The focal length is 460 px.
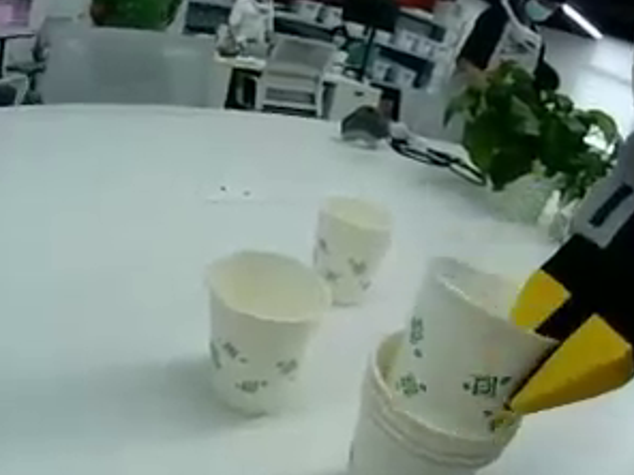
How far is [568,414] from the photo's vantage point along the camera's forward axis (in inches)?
13.18

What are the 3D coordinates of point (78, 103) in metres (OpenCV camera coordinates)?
(-0.573, -0.337, 0.948)

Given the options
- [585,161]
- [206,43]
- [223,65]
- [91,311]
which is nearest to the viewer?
[91,311]

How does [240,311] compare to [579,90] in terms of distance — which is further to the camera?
[579,90]

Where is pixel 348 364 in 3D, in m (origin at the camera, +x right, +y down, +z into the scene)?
(0.023, 0.098, 0.340)

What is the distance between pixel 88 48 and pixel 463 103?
0.870 meters

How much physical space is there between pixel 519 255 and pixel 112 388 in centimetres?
61.9

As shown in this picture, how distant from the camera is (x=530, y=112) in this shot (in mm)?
777

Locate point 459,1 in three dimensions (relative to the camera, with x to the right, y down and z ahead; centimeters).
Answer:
(175.6, -322.0, 523.3)

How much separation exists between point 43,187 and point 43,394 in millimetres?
369

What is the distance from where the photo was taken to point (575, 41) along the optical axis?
15.835ft

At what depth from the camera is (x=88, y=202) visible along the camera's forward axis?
50.0cm

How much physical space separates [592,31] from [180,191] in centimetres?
597.4

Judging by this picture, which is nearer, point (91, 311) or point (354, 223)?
point (91, 311)

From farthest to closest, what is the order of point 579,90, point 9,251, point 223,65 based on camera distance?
point 579,90 → point 223,65 → point 9,251

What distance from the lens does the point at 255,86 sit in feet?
9.878

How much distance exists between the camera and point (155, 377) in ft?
0.928

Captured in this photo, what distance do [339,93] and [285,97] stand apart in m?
0.449

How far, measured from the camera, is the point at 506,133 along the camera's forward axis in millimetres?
817

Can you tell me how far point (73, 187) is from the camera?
53.0 cm

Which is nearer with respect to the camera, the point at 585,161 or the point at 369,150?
the point at 585,161

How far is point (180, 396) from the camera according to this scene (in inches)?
10.72

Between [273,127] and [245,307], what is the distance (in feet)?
2.818
